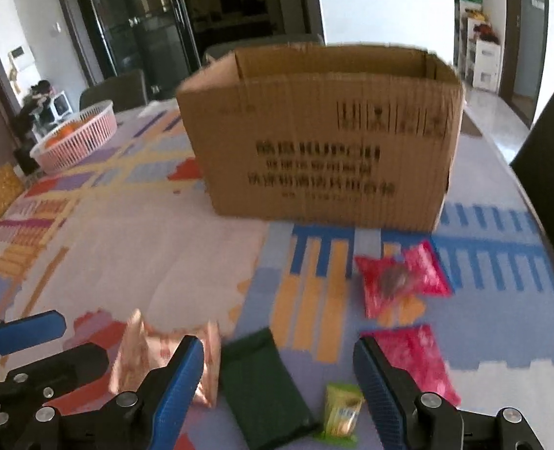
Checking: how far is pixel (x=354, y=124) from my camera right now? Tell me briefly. Pixel (x=354, y=124) sits about 20.8 cm away.
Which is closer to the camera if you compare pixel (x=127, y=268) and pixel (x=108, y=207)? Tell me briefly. The closer one is pixel (x=127, y=268).
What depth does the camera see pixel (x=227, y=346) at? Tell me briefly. It's about 21.1 cm away.
